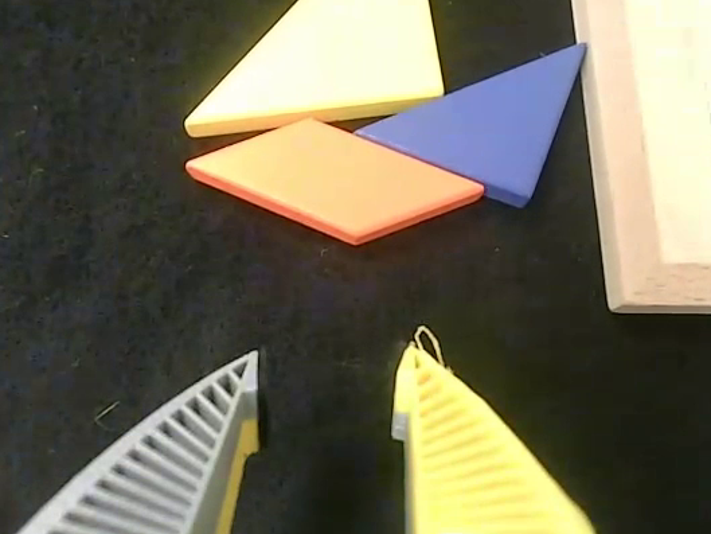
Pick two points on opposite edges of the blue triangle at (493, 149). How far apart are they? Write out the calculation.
Real size: about 3.5 cm
Endpoints: (468, 85), (516, 206)
Apparent size = sqrt((516 - 468)^2 + (206 - 85)^2) = 130 px
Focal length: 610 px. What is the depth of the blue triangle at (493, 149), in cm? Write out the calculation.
Depth = focal length * real size / apparent size = 610 * 3.5 / 130 = 16.4 cm
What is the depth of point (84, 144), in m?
0.17
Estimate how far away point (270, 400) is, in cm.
14.7
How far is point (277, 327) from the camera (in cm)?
15.2
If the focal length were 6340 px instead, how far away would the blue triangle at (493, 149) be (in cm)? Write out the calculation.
Depth = focal length * real size / apparent size = 6340 * 3.5 / 130 = 170.7 cm
